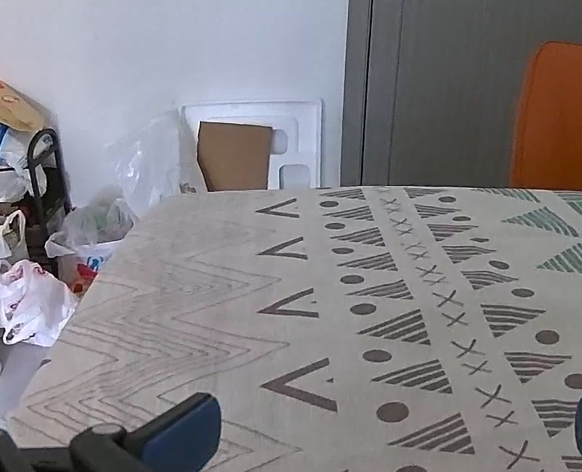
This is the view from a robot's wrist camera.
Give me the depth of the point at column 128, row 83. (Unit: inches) 66.1 inches.
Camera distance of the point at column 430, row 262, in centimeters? 42.9 centimeters.
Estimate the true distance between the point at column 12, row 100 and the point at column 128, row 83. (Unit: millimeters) 411 millimeters.
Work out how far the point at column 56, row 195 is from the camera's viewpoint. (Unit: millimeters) 1756 millimeters.
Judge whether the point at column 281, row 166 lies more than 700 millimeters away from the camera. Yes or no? Yes.
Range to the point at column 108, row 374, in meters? 0.324 meters.
